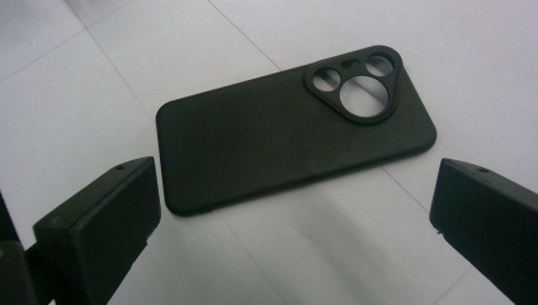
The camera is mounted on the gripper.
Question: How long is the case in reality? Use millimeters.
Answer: 162 mm

